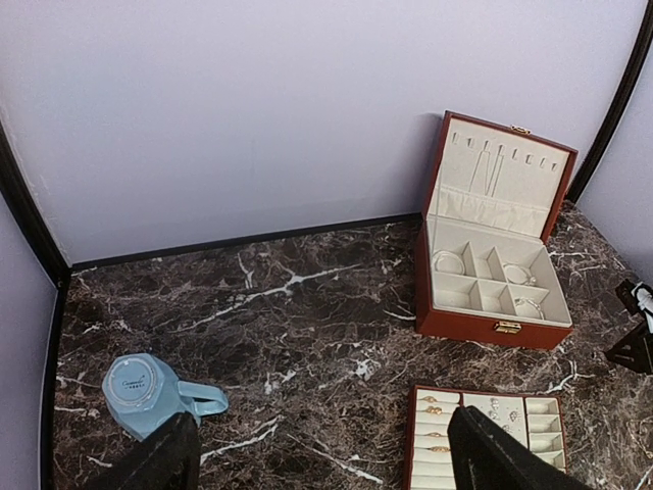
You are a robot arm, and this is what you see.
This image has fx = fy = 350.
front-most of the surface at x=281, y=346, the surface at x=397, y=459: The surface at x=397, y=459.
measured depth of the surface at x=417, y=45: 41.1 cm.
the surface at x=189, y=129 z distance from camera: 41.5 cm.
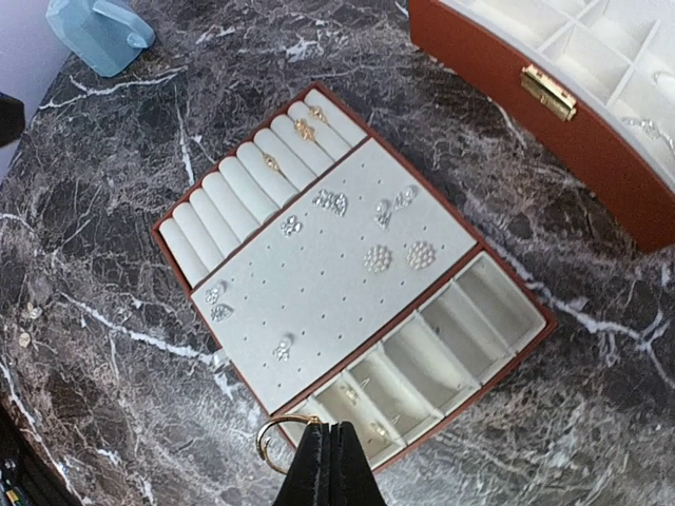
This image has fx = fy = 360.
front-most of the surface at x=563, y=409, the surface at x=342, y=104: The surface at x=563, y=409.
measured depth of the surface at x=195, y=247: 22.4 cm.
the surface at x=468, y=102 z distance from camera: 22.3 cm.
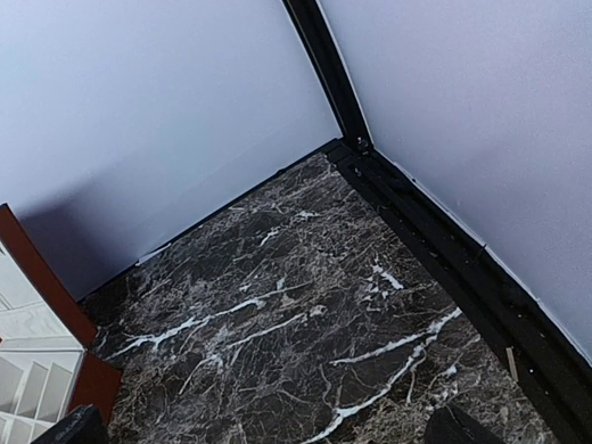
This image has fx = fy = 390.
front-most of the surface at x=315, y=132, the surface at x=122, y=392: The surface at x=122, y=392.
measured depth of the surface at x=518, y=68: 20.0 cm.
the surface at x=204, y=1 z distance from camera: 38.9 cm.
